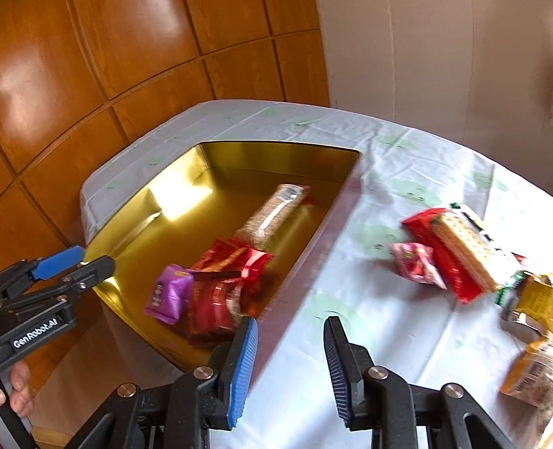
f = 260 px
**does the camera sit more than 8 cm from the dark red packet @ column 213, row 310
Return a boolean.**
true

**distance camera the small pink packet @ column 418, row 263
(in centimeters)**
Somewhere near 18.7 cm.

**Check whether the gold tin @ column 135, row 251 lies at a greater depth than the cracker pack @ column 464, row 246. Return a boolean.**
true

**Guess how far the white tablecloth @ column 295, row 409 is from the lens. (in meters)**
About 0.151 m.

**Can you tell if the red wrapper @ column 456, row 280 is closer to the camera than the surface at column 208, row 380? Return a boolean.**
false

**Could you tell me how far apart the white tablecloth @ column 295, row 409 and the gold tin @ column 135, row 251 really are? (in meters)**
0.287 m or so.

